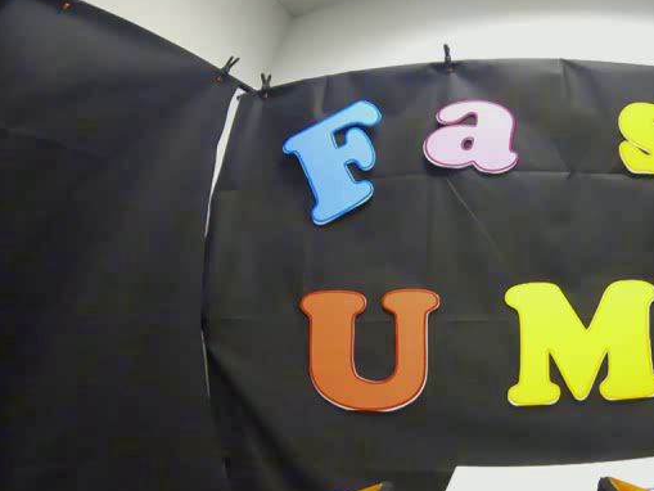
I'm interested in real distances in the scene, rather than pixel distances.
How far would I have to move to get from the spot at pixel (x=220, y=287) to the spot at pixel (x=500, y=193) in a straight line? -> 678 mm.
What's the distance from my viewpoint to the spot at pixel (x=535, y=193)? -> 776 mm.
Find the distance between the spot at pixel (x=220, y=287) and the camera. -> 967 mm.
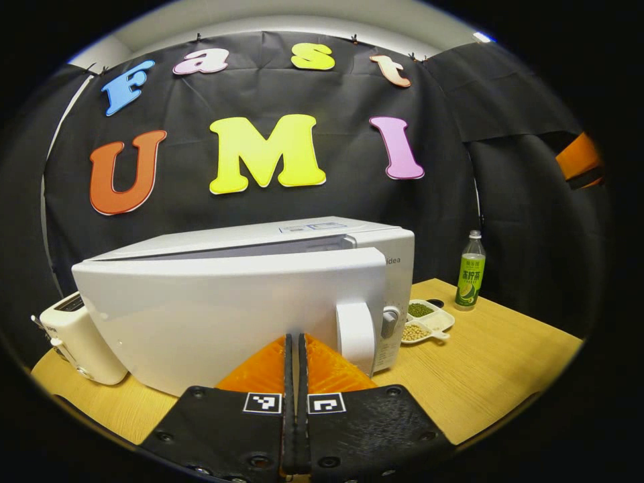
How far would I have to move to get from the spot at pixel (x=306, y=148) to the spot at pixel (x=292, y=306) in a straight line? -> 583 mm.
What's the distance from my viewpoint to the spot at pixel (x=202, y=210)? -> 505 mm.
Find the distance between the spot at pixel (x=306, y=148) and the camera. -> 587 mm.
